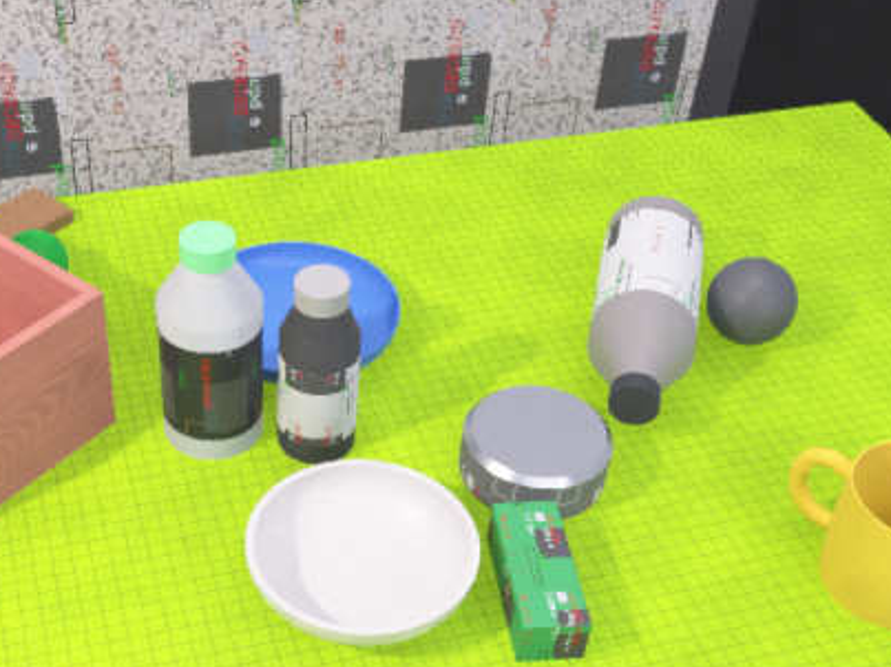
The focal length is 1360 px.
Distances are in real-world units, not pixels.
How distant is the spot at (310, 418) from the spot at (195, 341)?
3.2 inches
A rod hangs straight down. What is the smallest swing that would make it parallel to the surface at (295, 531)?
55 deg
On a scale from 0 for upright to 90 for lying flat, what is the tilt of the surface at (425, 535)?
55 deg
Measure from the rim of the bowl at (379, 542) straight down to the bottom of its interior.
1.0 inches
